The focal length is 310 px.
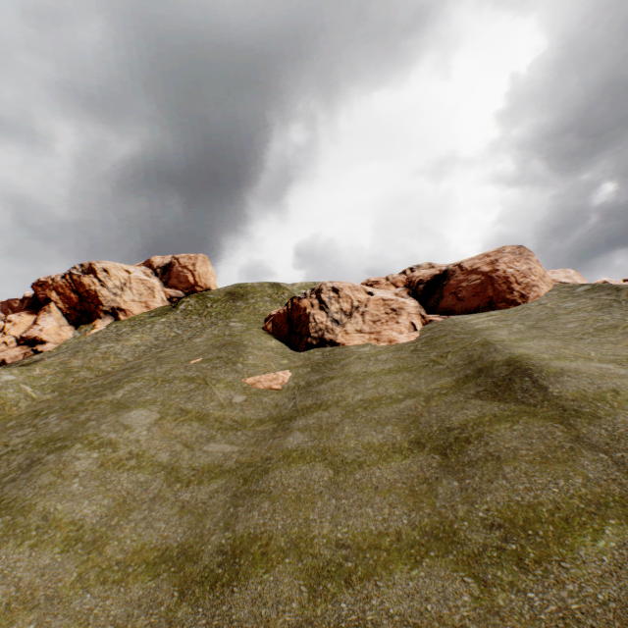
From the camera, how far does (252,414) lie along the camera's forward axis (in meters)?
15.1

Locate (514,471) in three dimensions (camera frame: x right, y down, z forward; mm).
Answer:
(4381, 3438, 6855)

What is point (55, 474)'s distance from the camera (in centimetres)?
1123

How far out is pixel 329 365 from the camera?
1922 cm

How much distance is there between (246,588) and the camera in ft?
20.9

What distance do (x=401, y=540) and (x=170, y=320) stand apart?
4076cm

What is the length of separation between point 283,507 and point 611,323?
15.6m

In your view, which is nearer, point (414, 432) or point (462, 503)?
point (462, 503)

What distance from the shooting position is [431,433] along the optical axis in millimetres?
9500

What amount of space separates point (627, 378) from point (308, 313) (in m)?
20.8

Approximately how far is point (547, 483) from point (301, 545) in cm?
531

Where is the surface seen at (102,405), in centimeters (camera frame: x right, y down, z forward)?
(-1150, 499, 1708)

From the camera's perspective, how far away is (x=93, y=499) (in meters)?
10.2

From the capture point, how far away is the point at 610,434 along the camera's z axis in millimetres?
7008

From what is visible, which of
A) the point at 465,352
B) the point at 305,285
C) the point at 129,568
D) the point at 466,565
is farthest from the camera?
the point at 305,285

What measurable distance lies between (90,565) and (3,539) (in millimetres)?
3070

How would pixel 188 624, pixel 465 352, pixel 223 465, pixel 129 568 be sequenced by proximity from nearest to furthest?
pixel 188 624
pixel 129 568
pixel 223 465
pixel 465 352

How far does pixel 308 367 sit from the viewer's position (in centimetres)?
1991

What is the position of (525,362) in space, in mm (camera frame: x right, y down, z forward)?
(7061, 1622, 10484)

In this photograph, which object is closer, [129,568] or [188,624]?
[188,624]

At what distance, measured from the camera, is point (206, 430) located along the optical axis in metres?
14.3

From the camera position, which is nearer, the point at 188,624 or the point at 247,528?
the point at 188,624

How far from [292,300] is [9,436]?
21.5 meters
